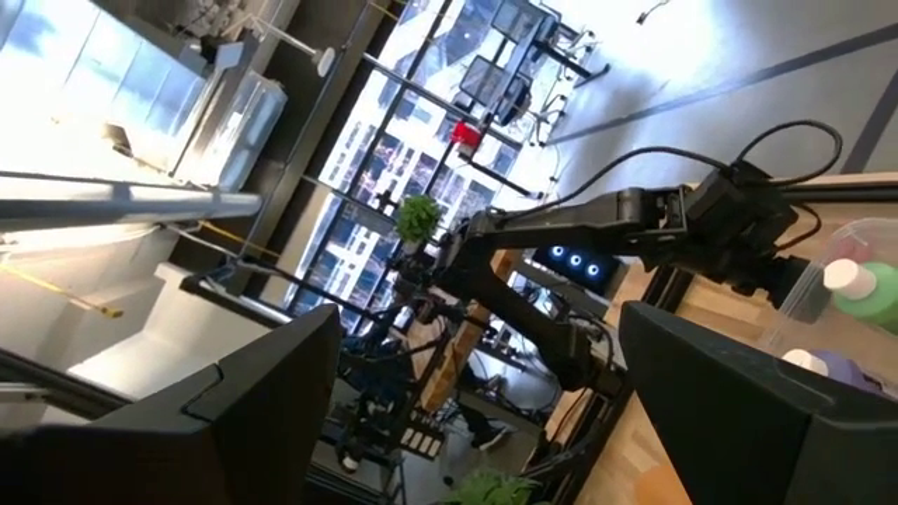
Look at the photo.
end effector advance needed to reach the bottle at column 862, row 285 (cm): 23.2
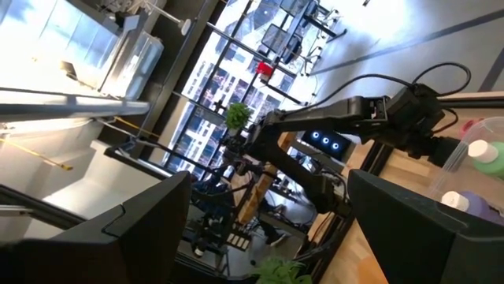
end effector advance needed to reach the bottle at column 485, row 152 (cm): 23.1
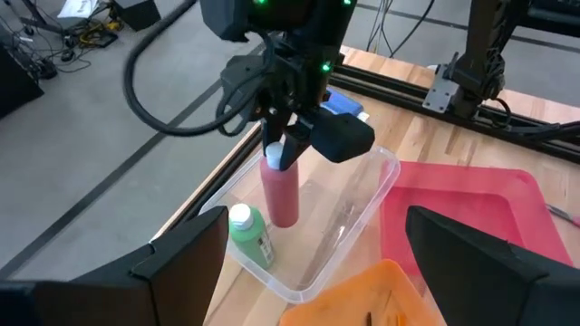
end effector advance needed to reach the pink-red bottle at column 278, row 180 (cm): 24.7
